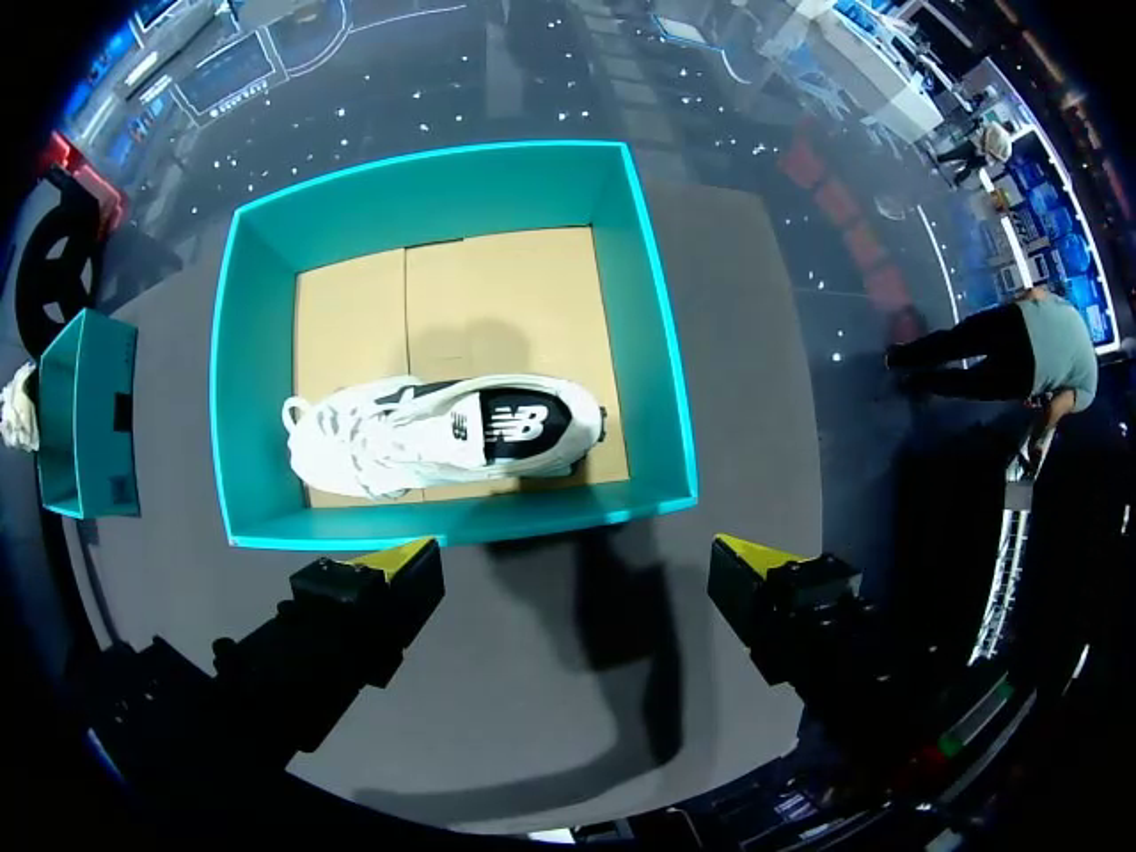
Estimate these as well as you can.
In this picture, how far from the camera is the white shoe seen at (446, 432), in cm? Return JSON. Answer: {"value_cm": 26.2}
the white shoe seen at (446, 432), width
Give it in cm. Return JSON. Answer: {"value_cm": 7.8}
